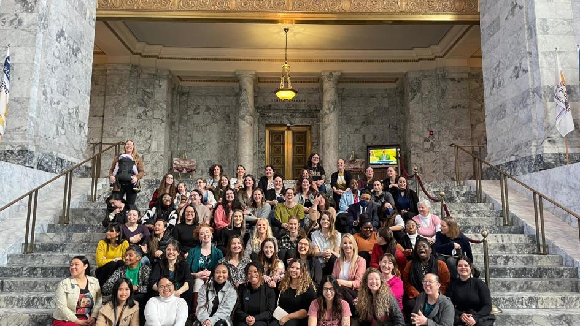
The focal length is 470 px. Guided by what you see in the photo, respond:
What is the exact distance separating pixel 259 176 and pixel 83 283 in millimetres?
12655

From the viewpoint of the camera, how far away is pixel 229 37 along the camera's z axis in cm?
1481

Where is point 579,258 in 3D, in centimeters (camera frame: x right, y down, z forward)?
(389, 129, 626)

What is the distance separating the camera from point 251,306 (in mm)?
4957

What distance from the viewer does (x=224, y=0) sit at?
39.8 ft

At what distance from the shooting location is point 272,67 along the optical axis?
16.1 metres

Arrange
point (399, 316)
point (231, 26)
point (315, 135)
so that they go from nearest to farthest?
1. point (399, 316)
2. point (231, 26)
3. point (315, 135)

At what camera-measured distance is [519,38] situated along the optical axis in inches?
364

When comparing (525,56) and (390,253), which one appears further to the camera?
(525,56)

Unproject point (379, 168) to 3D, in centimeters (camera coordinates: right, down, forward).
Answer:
(318, 21, 1652)

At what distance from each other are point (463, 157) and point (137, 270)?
1268 cm

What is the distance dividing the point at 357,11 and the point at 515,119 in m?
4.92

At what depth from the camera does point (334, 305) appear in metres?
4.68

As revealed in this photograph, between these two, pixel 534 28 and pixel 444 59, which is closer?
pixel 534 28

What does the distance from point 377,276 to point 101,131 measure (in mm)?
13181

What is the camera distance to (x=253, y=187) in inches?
308

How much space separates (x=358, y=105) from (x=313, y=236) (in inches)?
489

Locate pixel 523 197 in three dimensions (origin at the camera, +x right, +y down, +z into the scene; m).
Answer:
(4.21, 0.63, 8.41)

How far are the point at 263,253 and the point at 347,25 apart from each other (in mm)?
9976

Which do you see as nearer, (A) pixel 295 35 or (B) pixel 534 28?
(B) pixel 534 28

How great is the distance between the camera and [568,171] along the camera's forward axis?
23.9 ft

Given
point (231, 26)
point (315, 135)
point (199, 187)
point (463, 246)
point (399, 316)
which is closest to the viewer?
point (399, 316)

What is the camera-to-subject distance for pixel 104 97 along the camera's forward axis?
15.7 metres
